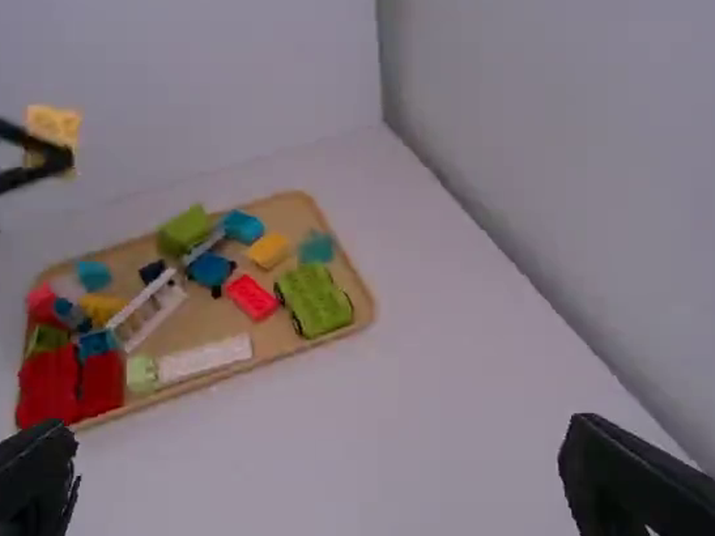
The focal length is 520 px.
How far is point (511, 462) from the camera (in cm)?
41.5
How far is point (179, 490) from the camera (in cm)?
43.4
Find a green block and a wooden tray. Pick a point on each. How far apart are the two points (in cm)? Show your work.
Green block: pixel (179, 234), depth ≈ 60.6 cm
Wooden tray: pixel (205, 319), depth ≈ 57.2 cm
Difference in the image plane ≈ 10.3 cm
Depth difference = 60.6 − 57.2 = 3.4 cm
Total distance = √(difference in the image plane² + depth difference²) = √(10.3² + 3.4²) = 10.8 cm
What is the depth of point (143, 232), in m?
0.718
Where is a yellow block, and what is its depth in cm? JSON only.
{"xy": [269, 250], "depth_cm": 61.6}
